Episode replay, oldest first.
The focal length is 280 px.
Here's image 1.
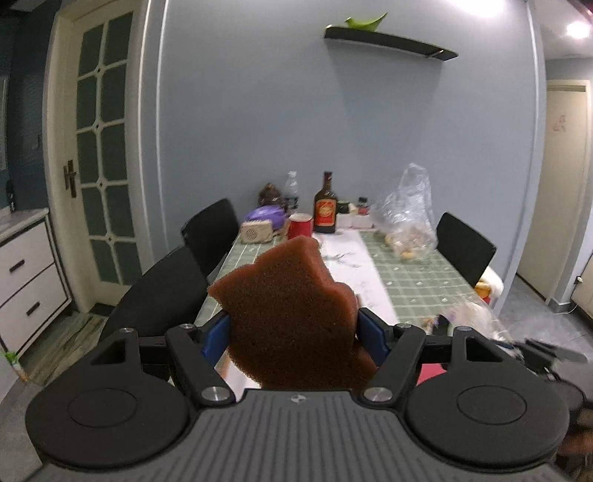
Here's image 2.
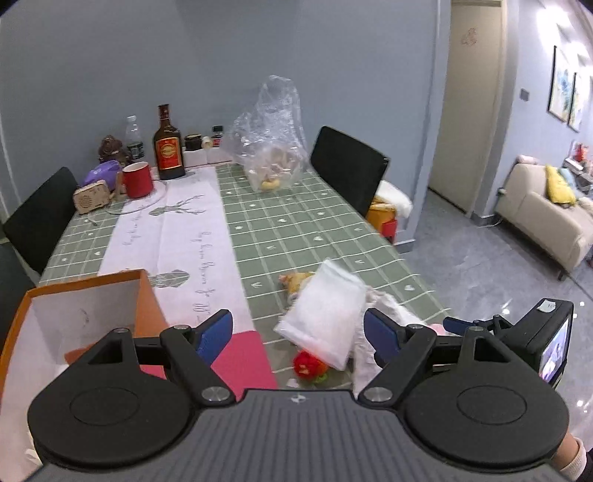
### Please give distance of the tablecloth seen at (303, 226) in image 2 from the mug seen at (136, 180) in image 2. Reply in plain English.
Estimated: 500 mm.

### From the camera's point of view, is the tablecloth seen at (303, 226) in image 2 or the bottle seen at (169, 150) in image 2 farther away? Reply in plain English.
Farther: the bottle

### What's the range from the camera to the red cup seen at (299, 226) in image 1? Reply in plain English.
The depth is 981 mm.

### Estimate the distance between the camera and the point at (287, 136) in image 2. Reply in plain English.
Depth: 810 mm.

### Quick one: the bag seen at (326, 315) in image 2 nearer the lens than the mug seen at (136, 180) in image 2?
Yes.

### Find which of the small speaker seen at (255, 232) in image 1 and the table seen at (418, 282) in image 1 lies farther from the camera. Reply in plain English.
The farther one is the small speaker.

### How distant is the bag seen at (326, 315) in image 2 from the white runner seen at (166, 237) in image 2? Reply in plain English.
~409 mm

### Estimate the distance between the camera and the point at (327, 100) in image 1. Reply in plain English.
It's 1061 mm away.

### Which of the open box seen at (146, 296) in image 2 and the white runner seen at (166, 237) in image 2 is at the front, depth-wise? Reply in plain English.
Going with the open box.

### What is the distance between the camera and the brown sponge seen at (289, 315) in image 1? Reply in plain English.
About 125 mm.

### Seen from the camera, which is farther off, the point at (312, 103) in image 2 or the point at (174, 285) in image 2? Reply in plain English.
The point at (312, 103) in image 2.

